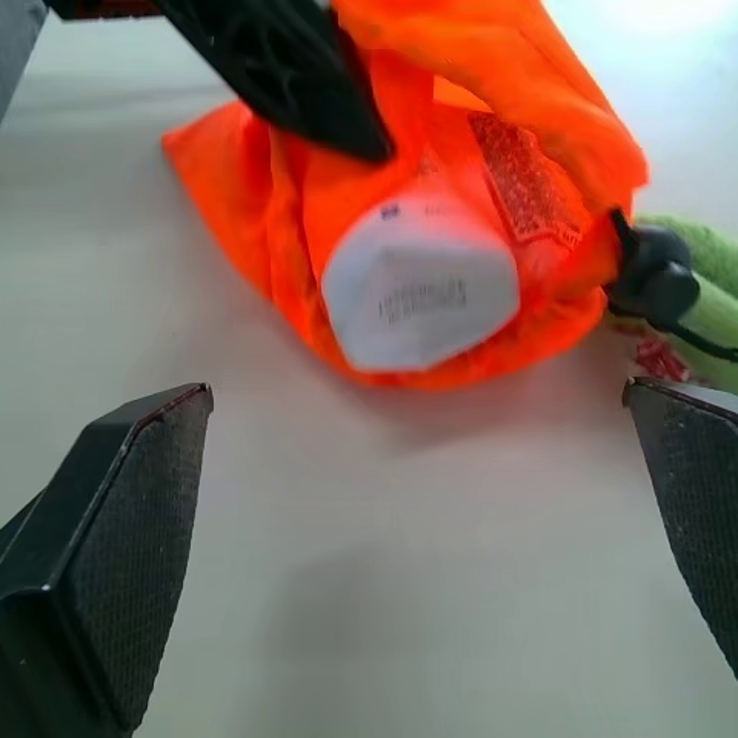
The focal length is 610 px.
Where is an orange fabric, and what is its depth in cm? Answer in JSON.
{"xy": [480, 83], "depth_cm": 12.5}
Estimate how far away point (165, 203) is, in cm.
21.7
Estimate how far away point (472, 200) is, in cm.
14.3
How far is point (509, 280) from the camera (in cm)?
13.7
